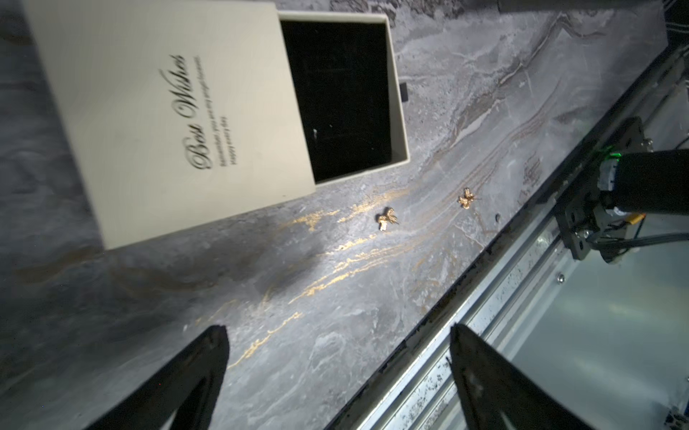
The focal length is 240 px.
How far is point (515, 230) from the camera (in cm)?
23.3
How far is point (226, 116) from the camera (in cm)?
10.0
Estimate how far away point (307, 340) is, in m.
0.153
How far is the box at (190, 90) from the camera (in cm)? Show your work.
Real span ≈ 14.8 cm
Edges: (64, 125), (390, 35)
Apparent span = √((390 − 64)² + (125 − 35)²) = 338 px
Distance from the camera = focal length × real span ÷ apparent span = 240 × 14.8 ÷ 338 = 10.5 cm
